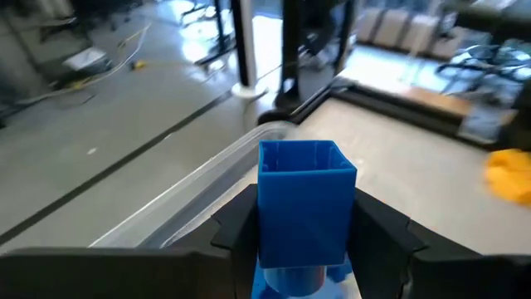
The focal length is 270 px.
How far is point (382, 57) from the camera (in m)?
2.985
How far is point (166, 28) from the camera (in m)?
3.719
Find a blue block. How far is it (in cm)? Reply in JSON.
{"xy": [307, 173], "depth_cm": 8.2}
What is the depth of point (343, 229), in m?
0.089
